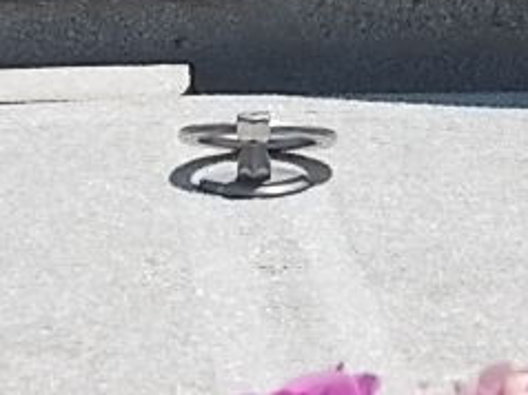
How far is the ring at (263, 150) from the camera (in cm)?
195.0
